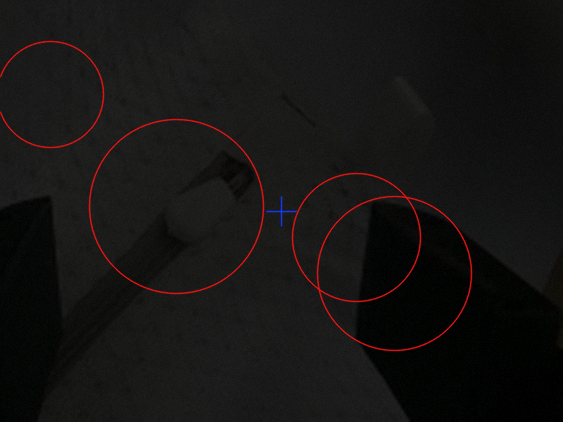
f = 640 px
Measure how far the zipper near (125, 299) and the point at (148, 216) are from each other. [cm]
2.1cm or so.

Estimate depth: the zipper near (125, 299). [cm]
Close to 13.6cm.

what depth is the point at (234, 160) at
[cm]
I'd estimate 16.1cm.

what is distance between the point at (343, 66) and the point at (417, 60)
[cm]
Around 3.4cm, point to point.

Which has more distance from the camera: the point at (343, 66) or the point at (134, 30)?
The point at (343, 66) sits farther back.

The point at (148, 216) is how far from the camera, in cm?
Approximately 14.6cm.

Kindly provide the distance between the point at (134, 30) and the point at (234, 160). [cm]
4.1cm or so.

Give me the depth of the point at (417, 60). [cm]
Around 22.4cm.

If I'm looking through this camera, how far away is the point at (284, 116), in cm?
Maybe 17.7cm.

